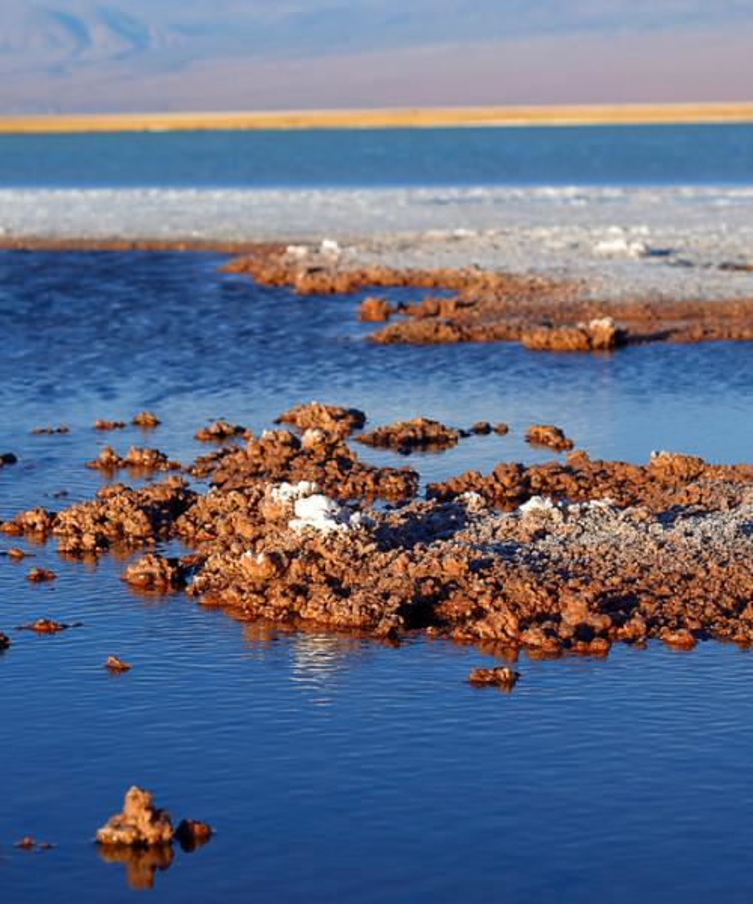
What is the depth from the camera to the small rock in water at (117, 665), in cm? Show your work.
Edges: (106, 658), (128, 671)
Real size across the view ≈ 19.7 cm
Size in the image = √((128 - 106)² + (671 - 658)²) = 26 px
Focal length ≈ 1770 px
Depth = focal length · real size / size in the image = 1770 · 19.7 / 26 = 1341.1 cm
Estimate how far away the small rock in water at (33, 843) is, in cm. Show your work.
Edges: (14, 845), (51, 845)
Real size across the view ≈ 22.3 cm
Size in the image = 51 - 14 = 37 px
Depth = focal length · real size / size in the image = 1770 · 22.3 / 37 = 1066.8 cm
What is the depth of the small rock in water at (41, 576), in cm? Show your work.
Edges: (26, 576), (56, 576)
Real size across the view ≈ 27.8 cm
Size in the image = 56 - 26 = 30 px
Depth = focal length · real size / size in the image = 1770 · 27.8 / 30 = 1640.2 cm
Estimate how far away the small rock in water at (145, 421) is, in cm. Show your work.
Edges: (130, 422), (160, 422)
Real size across the view ≈ 41.2 cm
Size in the image = 160 - 130 = 30 px
Depth = focal length · real size / size in the image = 1770 · 41.2 / 30 = 2430.8 cm
